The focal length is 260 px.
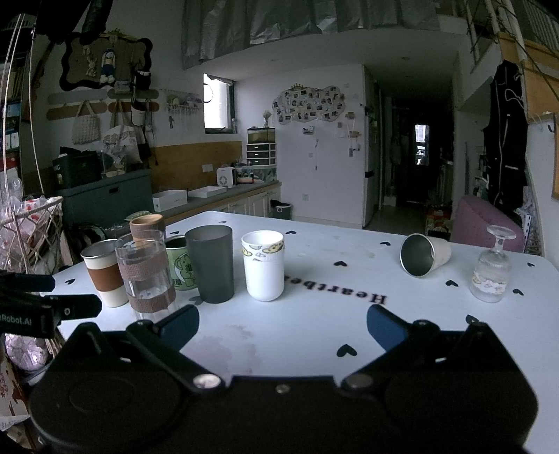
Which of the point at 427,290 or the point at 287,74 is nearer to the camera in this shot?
the point at 427,290

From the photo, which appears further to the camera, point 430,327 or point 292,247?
point 292,247

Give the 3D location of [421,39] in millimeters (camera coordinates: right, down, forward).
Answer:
(1070, -1595, 1362)

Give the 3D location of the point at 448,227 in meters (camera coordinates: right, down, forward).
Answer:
(1.710, -0.157, 2.362)

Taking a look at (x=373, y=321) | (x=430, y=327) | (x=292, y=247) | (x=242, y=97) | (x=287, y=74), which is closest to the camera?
(x=430, y=327)

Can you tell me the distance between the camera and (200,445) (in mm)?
34

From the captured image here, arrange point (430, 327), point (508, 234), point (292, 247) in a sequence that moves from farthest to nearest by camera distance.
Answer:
1. point (292, 247)
2. point (508, 234)
3. point (430, 327)

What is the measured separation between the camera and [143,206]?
177.3 cm

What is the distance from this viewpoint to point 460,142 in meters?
2.075

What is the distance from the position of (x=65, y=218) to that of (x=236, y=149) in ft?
7.909

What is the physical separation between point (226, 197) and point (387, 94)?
3.099 m

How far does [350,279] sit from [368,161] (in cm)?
259.4

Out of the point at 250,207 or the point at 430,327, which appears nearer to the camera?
the point at 430,327

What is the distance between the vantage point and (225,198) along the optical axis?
2.317m

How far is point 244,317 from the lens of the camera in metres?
0.356

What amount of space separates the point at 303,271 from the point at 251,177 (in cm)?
267.6

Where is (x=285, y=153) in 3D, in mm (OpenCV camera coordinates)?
(-6, -1085, 3048)

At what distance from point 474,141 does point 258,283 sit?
100.91 inches

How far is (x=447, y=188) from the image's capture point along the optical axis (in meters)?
2.853

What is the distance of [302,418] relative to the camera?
0.142 feet

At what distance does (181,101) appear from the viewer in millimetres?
2265

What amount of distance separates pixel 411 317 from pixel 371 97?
307.6cm

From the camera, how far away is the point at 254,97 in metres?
2.968
